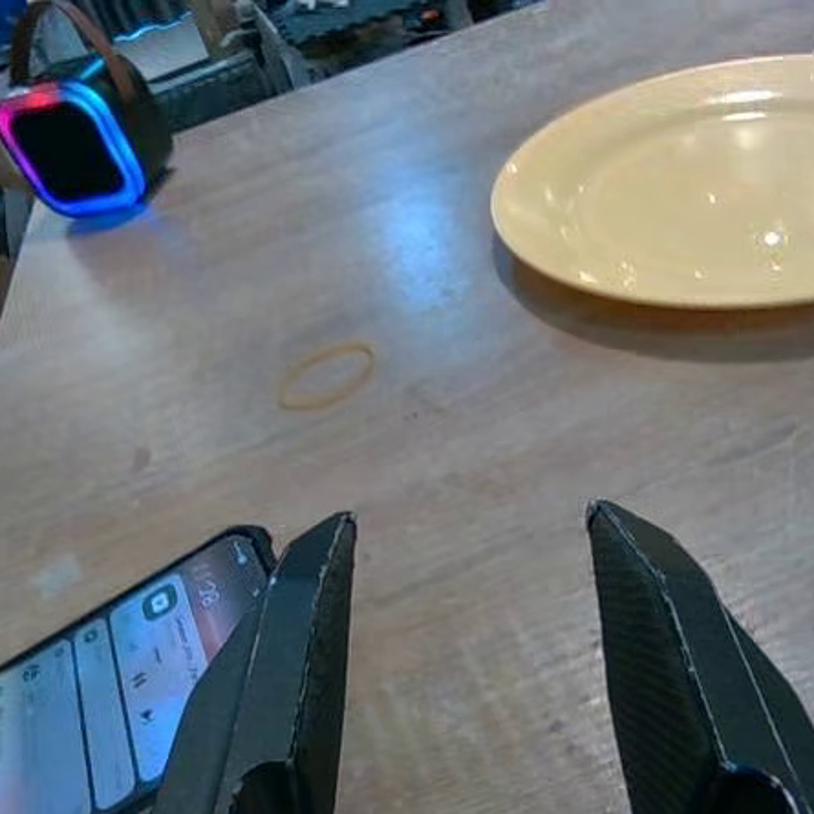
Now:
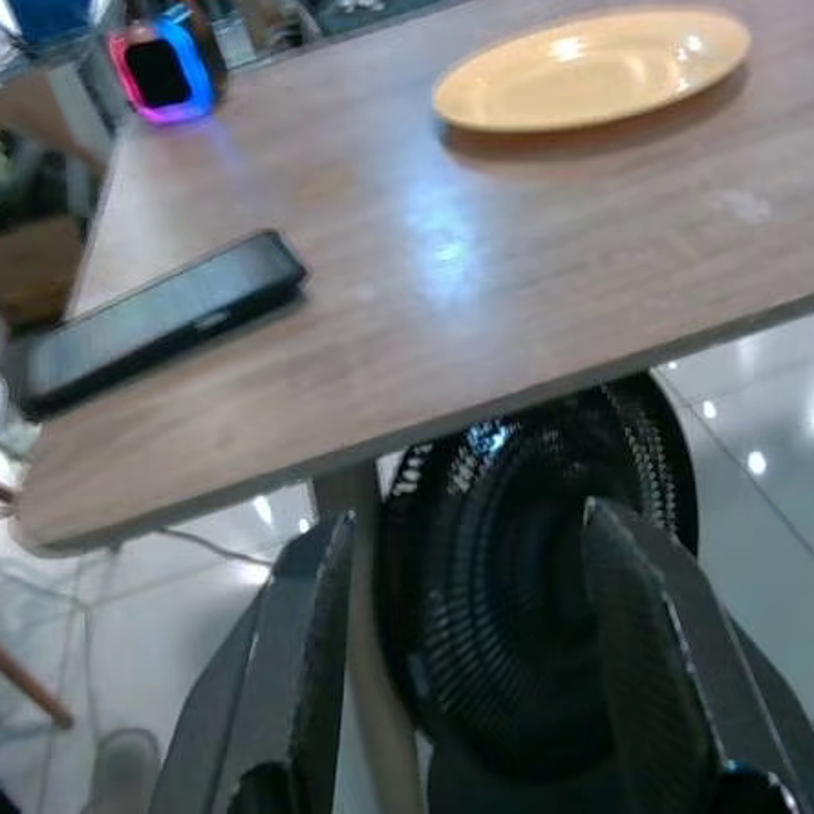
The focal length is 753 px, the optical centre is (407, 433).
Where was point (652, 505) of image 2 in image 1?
hidden
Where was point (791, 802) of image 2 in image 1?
on the gripper
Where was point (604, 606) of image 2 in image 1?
on the gripper
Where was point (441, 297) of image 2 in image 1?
hidden
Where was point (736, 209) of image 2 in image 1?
out of view
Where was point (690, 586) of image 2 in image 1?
on the gripper
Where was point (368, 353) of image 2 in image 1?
out of view
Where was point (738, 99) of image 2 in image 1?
out of view
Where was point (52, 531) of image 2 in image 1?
out of view
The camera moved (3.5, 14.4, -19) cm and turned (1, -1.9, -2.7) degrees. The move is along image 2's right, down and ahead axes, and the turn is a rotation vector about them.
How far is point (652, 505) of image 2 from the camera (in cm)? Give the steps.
In image 1: hidden, so can't triangulate
Estimated depth: about 59.6 cm
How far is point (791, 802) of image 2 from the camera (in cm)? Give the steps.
In image 1: it moves with the camera, so can't triangulate
Estimated depth: about 6.2 cm
